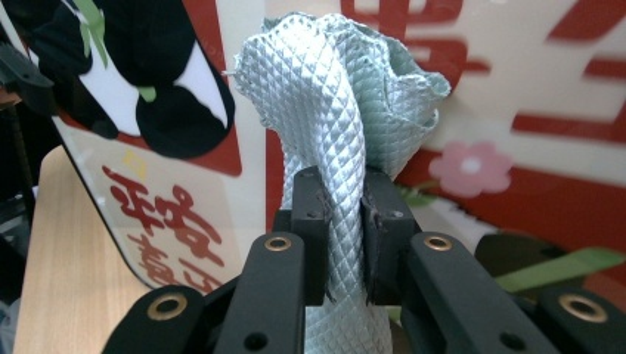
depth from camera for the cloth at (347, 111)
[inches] Approximately 3.1 in.
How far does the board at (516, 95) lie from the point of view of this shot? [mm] Its depth is about 75 mm.
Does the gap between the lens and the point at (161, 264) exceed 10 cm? Yes
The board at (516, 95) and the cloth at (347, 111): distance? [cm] Around 4.0 cm.
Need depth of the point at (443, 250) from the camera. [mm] 67 mm or so.
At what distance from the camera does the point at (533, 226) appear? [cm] 9.0 cm from the camera.
